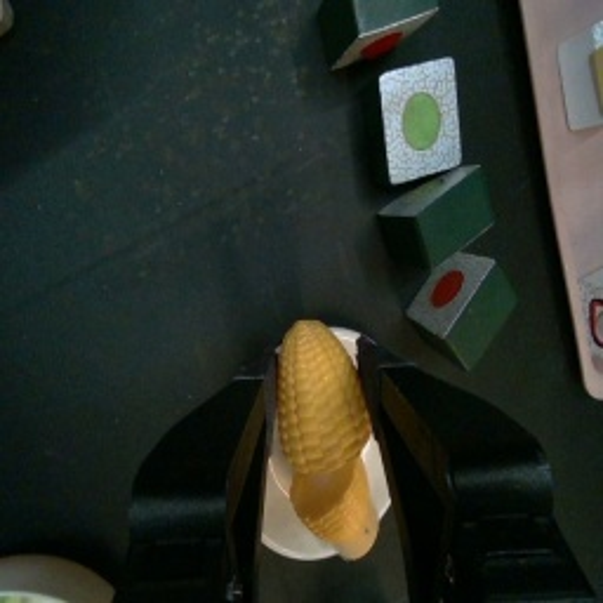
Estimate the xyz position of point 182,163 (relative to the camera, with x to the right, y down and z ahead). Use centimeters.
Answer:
(-6.0, -5.3, 18.5)

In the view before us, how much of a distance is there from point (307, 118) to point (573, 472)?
0.278 m

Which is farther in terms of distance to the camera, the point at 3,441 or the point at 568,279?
the point at 568,279

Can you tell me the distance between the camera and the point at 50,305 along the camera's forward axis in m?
0.179

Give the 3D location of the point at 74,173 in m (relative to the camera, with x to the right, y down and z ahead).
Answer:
(-0.109, -0.047, 0.175)

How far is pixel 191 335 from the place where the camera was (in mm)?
198

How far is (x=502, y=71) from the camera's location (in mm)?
220

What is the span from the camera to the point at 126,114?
176mm

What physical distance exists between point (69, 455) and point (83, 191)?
0.339 feet

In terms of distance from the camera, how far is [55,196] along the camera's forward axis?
175 mm

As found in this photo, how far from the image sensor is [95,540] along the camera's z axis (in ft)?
0.664

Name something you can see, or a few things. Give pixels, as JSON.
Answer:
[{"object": "small white plate", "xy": [288, 524]}]

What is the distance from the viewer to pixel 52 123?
17.1 cm

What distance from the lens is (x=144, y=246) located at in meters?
0.186

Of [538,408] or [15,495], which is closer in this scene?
[15,495]

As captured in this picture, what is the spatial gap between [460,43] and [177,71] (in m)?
0.158

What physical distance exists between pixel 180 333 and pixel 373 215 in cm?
11.7
